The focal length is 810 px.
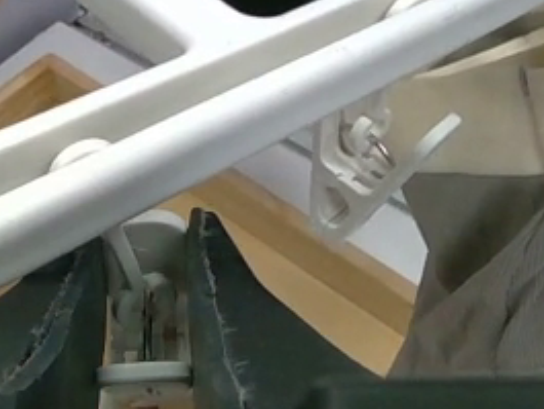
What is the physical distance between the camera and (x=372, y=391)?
0.124 feet

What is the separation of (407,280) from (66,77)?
0.358m

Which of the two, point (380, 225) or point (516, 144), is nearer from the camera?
point (516, 144)

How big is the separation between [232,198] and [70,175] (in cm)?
57.0

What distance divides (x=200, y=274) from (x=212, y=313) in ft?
0.047

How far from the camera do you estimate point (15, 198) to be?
0.368 ft

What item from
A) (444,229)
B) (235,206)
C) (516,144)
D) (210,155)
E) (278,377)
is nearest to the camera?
(278,377)

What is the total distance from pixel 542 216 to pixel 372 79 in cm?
14.1

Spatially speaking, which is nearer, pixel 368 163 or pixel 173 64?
pixel 173 64

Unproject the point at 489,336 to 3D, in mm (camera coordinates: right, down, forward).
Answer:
(78, 47, 309)

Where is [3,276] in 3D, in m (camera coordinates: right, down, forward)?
(-0.036, 0.010, 0.108)

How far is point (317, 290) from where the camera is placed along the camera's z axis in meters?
0.677

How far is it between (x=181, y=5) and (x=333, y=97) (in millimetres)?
35

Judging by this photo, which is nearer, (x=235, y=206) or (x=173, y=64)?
(x=173, y=64)

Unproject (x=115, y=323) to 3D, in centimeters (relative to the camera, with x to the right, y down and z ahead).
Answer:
(-2.7, 2.0, 14.0)

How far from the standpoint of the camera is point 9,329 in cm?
9.0

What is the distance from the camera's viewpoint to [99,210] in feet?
0.384

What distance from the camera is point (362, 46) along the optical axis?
0.483 ft

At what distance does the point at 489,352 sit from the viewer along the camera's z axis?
313 mm

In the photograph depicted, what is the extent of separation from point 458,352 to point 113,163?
0.233 metres

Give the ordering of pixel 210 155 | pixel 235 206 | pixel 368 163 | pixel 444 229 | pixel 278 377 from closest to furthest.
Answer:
1. pixel 278 377
2. pixel 210 155
3. pixel 368 163
4. pixel 444 229
5. pixel 235 206

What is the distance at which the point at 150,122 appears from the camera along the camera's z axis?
13.2 cm

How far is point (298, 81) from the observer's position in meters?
0.139
